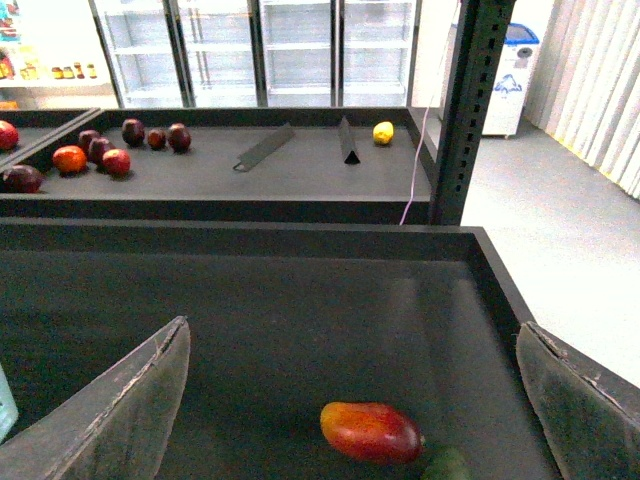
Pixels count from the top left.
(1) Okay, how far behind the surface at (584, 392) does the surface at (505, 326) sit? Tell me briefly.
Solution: 54.4 cm behind.
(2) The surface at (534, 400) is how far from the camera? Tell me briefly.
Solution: That's 9.3 cm.
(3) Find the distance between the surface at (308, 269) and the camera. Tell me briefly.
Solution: Depth: 79.6 cm.
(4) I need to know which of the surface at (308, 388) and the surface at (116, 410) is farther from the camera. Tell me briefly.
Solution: The surface at (308, 388) is farther.
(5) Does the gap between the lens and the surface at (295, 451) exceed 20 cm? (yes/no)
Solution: Yes.
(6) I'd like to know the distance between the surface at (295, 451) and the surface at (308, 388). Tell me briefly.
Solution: 9.4 cm
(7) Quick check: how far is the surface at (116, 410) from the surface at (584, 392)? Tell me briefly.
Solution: Just about 8.8 cm.
